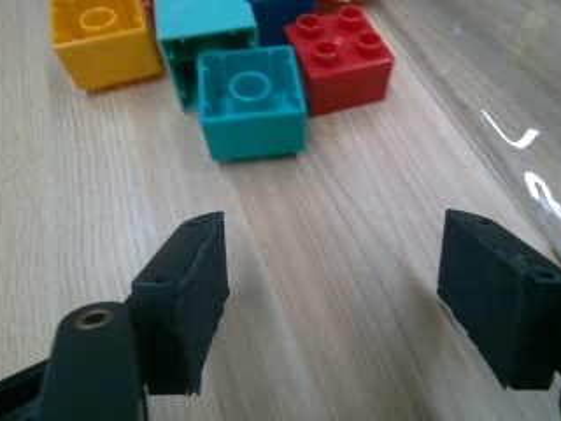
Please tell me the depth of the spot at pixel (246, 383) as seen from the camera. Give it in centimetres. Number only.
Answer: 9.7
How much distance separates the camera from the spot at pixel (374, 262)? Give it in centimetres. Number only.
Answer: 11.3
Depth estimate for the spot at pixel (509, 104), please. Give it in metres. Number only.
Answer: 0.143
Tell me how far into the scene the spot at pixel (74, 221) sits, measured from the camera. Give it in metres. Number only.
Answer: 0.124
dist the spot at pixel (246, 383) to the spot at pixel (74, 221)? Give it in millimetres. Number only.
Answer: 74
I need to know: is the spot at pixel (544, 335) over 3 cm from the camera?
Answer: Yes.
